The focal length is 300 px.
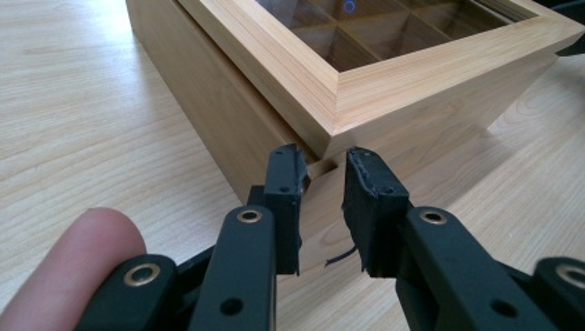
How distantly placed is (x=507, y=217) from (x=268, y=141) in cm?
19.5

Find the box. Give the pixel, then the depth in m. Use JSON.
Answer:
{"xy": [359, 83], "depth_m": 0.104}

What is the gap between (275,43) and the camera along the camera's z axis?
0.110 meters

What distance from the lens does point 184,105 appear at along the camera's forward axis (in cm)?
20.2

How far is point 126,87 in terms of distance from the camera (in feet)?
0.691

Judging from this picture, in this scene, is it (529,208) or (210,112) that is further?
(529,208)

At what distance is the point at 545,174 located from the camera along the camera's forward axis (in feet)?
0.817

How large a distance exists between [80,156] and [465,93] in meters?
0.210

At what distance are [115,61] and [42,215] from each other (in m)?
0.130

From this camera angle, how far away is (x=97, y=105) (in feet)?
0.641

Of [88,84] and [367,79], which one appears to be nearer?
[367,79]

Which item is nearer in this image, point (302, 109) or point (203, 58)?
point (302, 109)

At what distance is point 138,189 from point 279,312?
3.96 inches

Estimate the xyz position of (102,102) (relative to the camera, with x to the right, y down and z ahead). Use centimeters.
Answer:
(-12.6, -4.2, 19.8)

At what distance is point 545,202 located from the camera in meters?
0.229

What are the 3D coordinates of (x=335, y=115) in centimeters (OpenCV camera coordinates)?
(1.3, -1.6, 9.2)

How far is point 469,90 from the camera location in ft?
0.475

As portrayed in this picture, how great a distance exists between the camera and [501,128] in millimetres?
275
